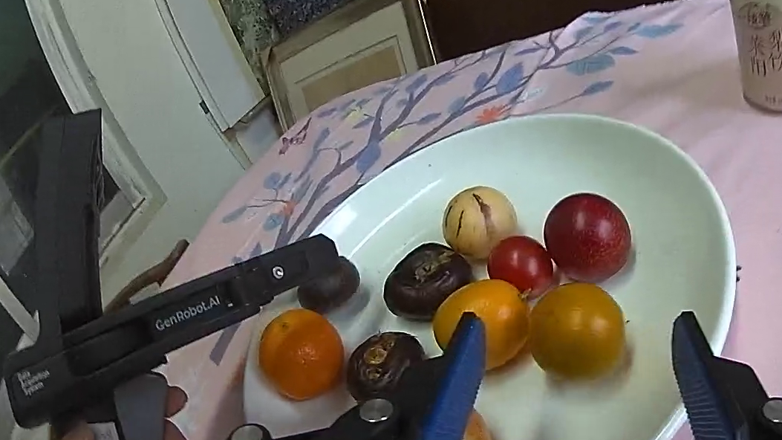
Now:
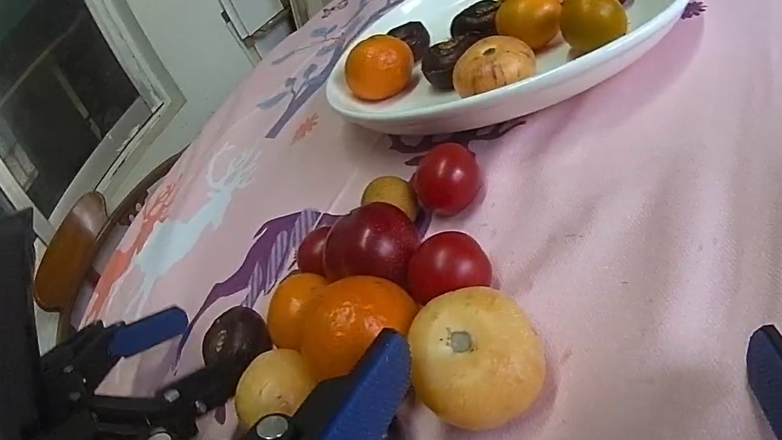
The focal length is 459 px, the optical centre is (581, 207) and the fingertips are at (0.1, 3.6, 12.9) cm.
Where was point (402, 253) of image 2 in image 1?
out of view
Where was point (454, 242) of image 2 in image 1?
out of view
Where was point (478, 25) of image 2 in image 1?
[417, 303]
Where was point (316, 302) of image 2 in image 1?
out of view
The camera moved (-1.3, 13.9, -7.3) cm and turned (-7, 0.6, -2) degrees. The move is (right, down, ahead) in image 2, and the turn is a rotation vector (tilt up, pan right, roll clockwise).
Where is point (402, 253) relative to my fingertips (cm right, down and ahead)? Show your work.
In image 1: out of view, so can't triangulate
Depth ≈ 15.8 cm
Right of the camera ≈ -6.5 cm
Down from the camera ≈ 1.7 cm
Offset = (right, down, depth) - fingertips = (-6.5, 1.7, 15.8) - (0.1, 3.6, 12.9) = (-6.6, -1.9, 2.9) cm
Would the fingertips close on that exact spot? no
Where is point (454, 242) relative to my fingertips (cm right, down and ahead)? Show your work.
In image 1: out of view, so can't triangulate
Depth ≈ 15.7 cm
Right of the camera ≈ -4.5 cm
Down from the camera ≈ 1.2 cm
Offset = (right, down, depth) - fingertips = (-4.5, 1.2, 15.7) - (0.1, 3.6, 12.9) = (-4.6, -2.4, 2.8) cm
Would the fingertips close on that exact spot? no
